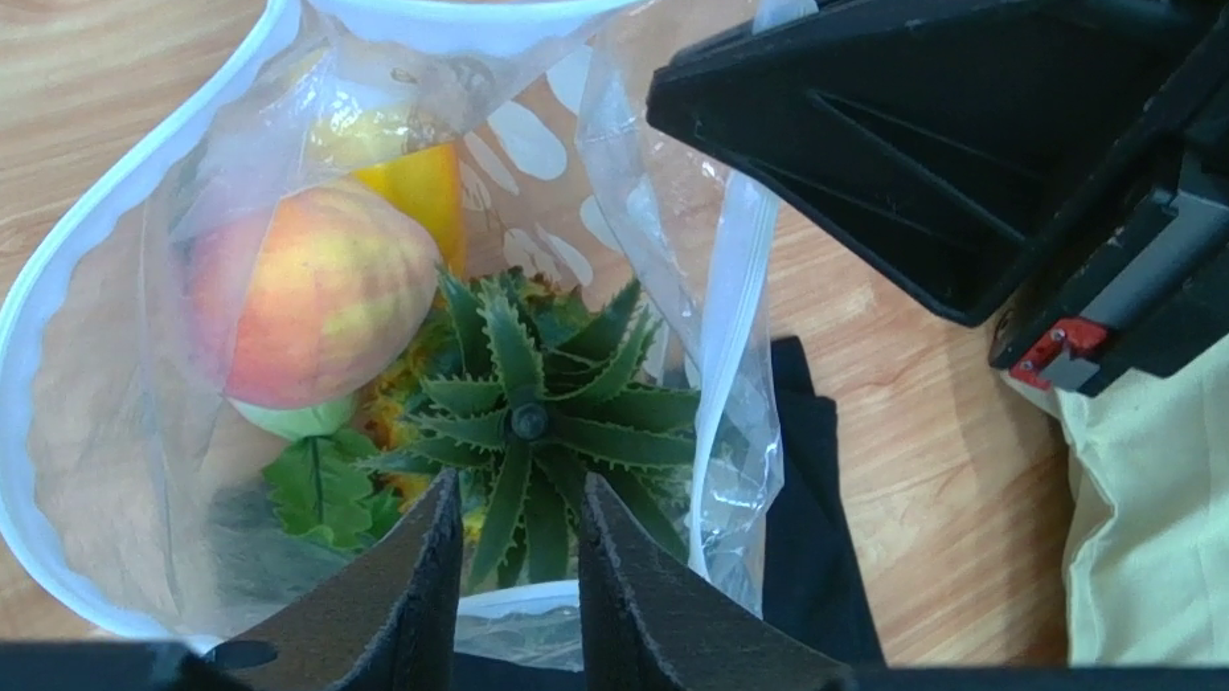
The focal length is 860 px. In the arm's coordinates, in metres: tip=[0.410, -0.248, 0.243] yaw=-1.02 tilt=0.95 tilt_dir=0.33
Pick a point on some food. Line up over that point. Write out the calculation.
Food: at (304, 326)
Spot straight below the gripper: (367, 448)
Gap right in the picture ~ -0.034 m
Gap up in the picture ~ 0.037 m
Picture right, in the arm's axes = (cos(yaw), sin(yaw)) = (cos(-1.02), sin(-1.02)) = (0.523, -0.852)
Picture up, in the arm's axes = (-sin(yaw), cos(yaw)) = (0.852, 0.523)
Move = gap right * picture right + gap up * picture up = -0.034 * (0.523, -0.852) + 0.037 * (0.852, 0.523) = (0.014, 0.048) m
New position = tip + move = (0.410, -0.248) + (0.014, 0.048) = (0.424, -0.200) m
Distance to move = sqrt(0.014**2 + 0.048**2) = 0.050 m
Already lined up (within 0.02 m)? 0.050 >= 0.02, so no
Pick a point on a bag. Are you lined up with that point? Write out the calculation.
Bag: at (410, 220)
Spot straight below the gripper: (367, 448)
Gap right in the picture ~ -0.003 m
Gap up in the picture ~ 0.071 m
Picture right, in the arm's axes = (cos(yaw), sin(yaw)) = (cos(-1.02), sin(-1.02)) = (0.523, -0.852)
Picture up, in the arm's axes = (-sin(yaw), cos(yaw)) = (0.852, 0.523)
Move = gap right * picture right + gap up * picture up = -0.003 * (0.523, -0.852) + 0.071 * (0.852, 0.523) = (0.059, 0.040) m
New position = tip + move = (0.410, -0.248) + (0.059, 0.040) = (0.469, -0.208) m
Distance to move = sqrt(0.059**2 + 0.040**2) = 0.071 m
Lined up (within 0.02 m)? 0.071 >= 0.02, so no
